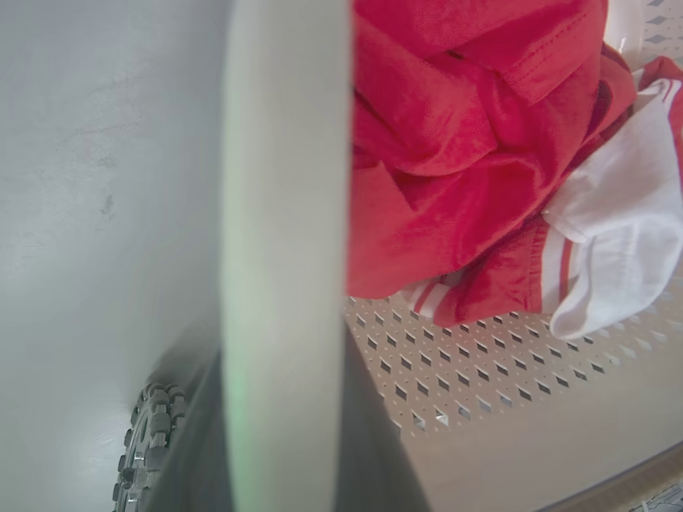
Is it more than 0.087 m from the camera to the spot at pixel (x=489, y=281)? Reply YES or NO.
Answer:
YES.
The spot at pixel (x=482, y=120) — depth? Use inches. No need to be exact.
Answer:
Around 7 in.
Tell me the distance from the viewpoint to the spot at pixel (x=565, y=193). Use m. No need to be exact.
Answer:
0.20 m.
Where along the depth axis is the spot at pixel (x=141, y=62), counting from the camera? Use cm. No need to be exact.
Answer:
About 26 cm.
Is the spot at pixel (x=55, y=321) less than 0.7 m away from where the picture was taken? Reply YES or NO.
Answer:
YES.
